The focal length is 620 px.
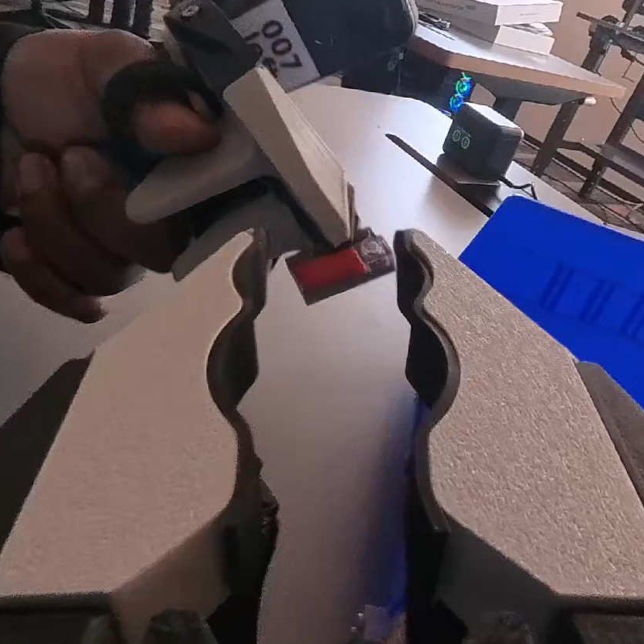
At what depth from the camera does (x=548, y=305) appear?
340mm

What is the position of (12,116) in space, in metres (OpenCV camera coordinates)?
(-0.113, -0.076, 0.230)

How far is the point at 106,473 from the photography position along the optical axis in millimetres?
77

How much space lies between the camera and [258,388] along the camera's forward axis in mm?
300

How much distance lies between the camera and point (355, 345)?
13.75 inches

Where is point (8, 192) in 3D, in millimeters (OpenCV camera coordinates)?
(-118, -50, 238)

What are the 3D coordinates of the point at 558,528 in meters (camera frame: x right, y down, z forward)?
(0.027, 0.023, 0.071)

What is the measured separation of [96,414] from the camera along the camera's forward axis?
0.280 ft

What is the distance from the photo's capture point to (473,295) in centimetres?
11.0

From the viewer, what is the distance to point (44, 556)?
0.225 feet

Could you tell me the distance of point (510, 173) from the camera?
0.712 meters

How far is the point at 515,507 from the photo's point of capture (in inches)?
2.90
